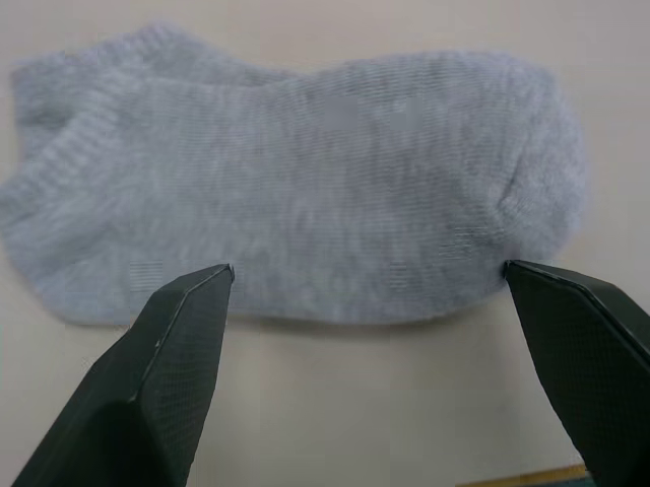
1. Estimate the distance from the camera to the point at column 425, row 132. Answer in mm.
Depth: 96 mm.
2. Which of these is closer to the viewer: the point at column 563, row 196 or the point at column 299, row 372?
Should be the point at column 563, row 196.
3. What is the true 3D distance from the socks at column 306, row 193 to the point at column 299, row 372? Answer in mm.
Roughly 50 mm in a straight line.
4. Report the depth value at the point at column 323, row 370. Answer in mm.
It's 111 mm away.
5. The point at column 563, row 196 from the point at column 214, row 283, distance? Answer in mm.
About 81 mm apart.
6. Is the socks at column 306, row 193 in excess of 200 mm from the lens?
no
